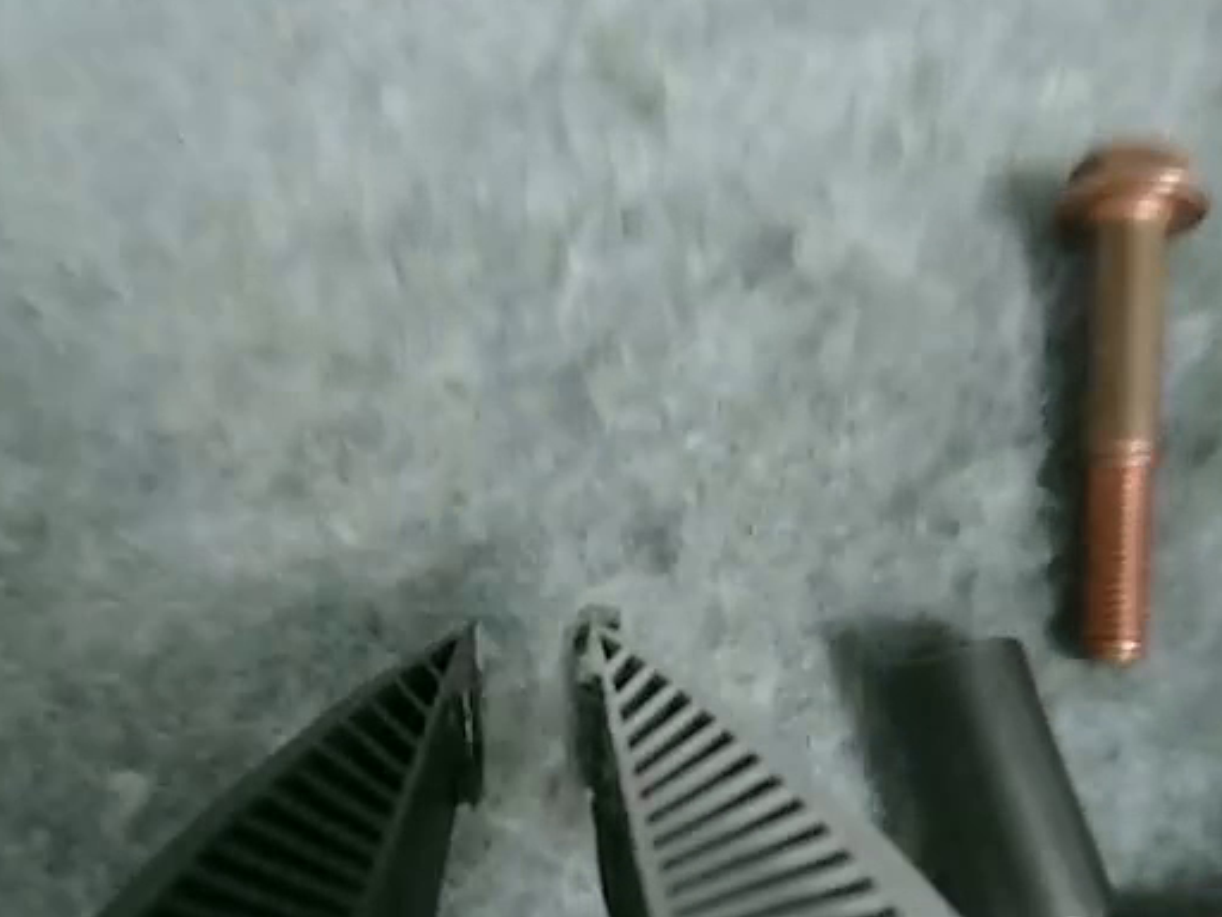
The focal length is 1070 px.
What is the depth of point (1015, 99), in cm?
17.0
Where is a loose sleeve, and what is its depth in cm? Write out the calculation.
Pixel: (982, 782)
Endpoints: (907, 824), (1065, 764)
Apparent size = √((1065 - 907)² + (824 - 764)²) = 169 px
Real size ≈ 2.2 cm
Depth = focal length × real size / apparent size = 1070 × 2.2 / 169 = 13.9 cm
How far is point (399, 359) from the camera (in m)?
0.17
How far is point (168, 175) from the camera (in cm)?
18.8
